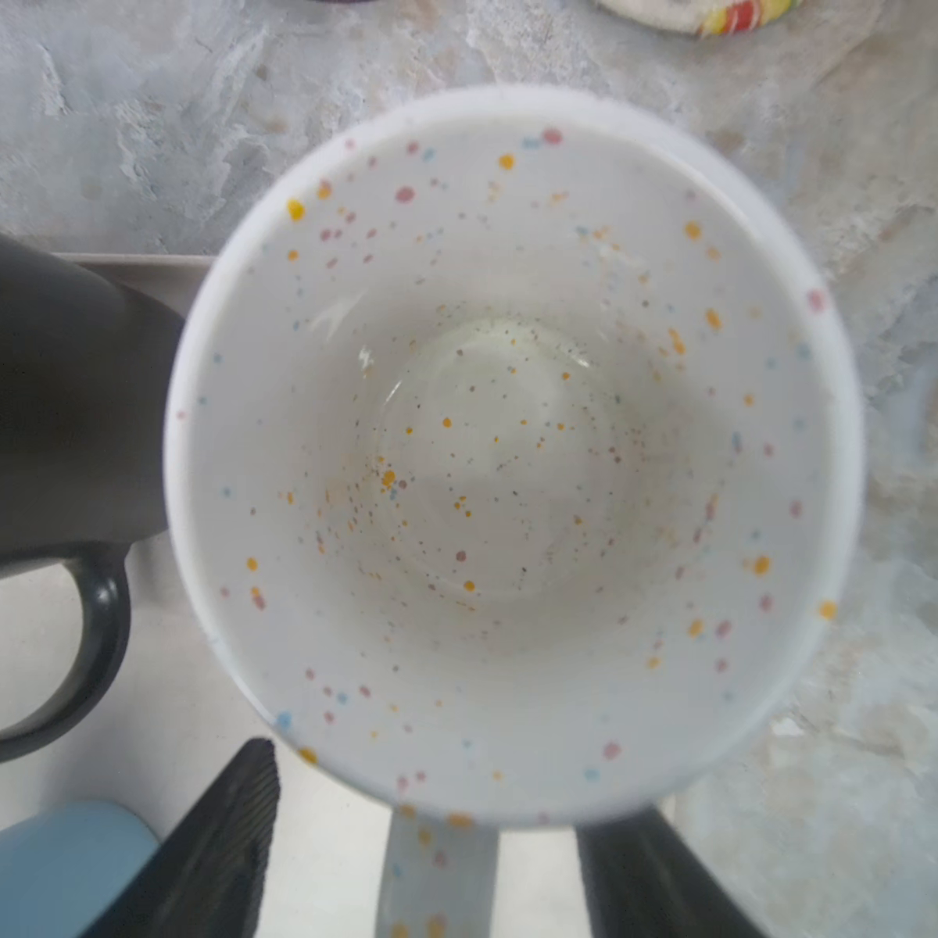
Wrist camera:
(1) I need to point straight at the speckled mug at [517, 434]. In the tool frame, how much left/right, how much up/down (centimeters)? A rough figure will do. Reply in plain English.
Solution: The in-plane displacement from the gripper axis to the speckled mug at [517, 434] amounts to 3cm right and 3cm up.
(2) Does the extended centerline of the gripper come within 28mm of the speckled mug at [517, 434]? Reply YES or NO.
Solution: NO
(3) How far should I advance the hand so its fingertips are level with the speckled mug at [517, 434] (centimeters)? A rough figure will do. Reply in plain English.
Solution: Projected onto the approach axis, the distance from the fingertips to the speckled mug at [517, 434] comes to 8cm.
